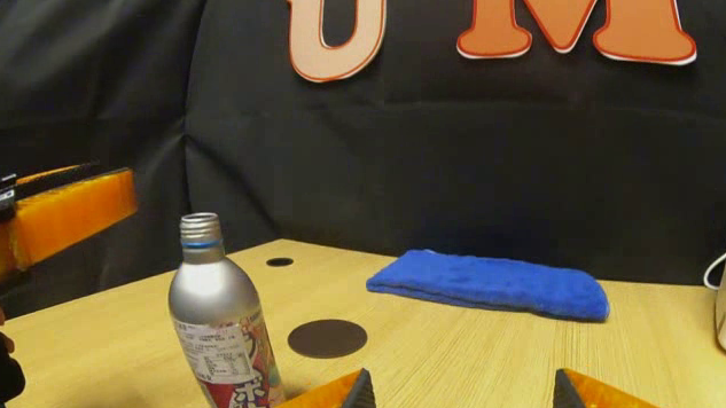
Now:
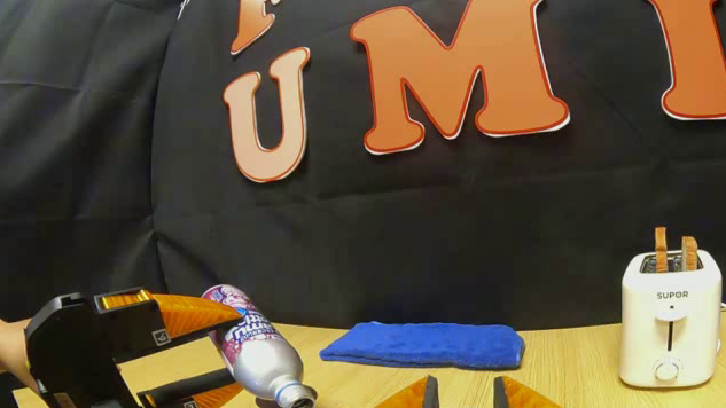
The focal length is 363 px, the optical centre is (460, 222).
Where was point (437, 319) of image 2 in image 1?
[505, 255]
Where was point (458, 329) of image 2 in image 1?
[530, 269]
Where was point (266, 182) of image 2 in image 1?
[325, 82]
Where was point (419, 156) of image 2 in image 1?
[520, 66]
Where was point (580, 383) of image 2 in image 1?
[675, 347]
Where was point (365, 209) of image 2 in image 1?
[444, 119]
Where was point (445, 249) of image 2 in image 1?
[533, 175]
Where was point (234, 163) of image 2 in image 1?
[289, 61]
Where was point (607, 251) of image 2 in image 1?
[703, 207]
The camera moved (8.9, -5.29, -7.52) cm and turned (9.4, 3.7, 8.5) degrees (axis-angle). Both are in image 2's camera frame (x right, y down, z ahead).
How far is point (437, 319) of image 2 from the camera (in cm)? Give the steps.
In image 1: (505, 255)
Lens distortion: too large to triangulate
Depth by eye ≈ 61.8 cm
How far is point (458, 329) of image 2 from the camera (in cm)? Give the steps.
In image 1: (530, 269)
Lens distortion: too large to triangulate
Depth by eye ≈ 57.9 cm
